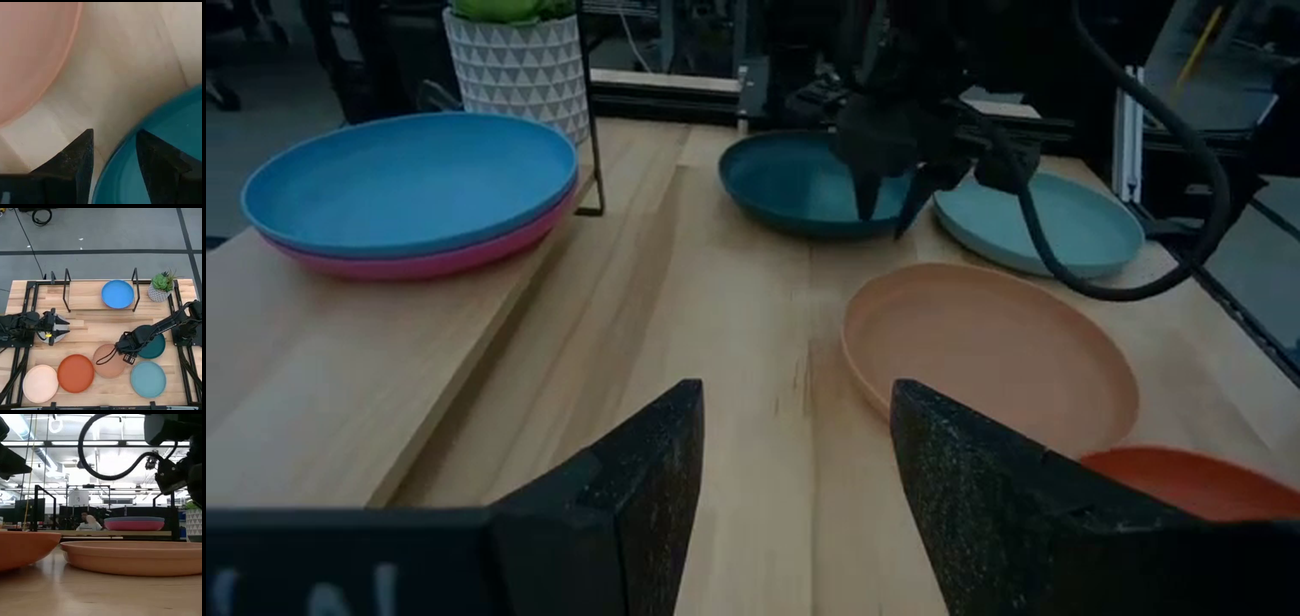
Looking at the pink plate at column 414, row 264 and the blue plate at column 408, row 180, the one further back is the blue plate.
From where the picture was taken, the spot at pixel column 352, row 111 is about 102.2 inches away.
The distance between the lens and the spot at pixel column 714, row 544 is 10.3 inches.
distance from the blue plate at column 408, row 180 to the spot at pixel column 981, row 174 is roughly 15.9 inches
